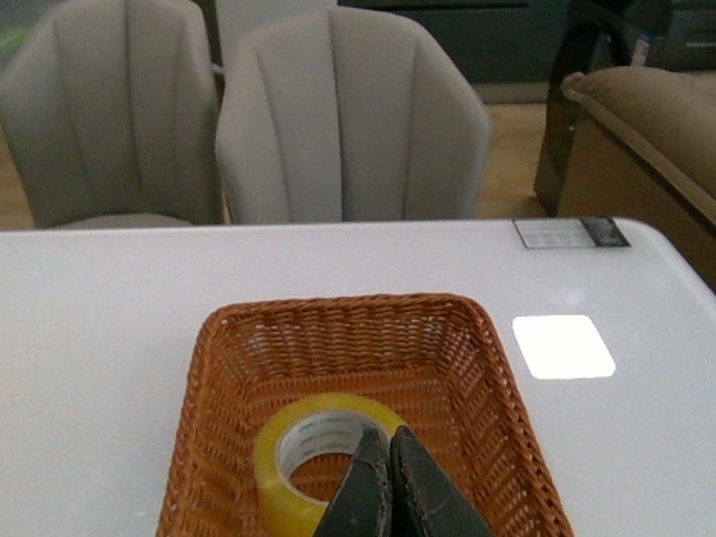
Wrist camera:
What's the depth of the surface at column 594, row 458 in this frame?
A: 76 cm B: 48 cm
B

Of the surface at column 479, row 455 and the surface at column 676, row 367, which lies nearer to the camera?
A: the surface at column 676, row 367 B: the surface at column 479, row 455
B

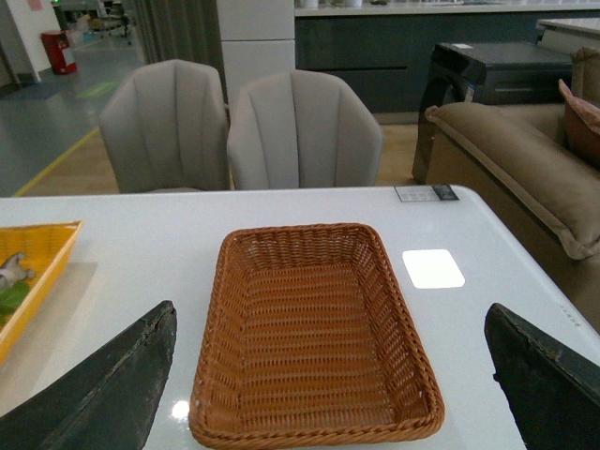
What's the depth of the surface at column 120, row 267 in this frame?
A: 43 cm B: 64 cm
B

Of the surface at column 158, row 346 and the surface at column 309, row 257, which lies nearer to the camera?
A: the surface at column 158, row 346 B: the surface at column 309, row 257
A

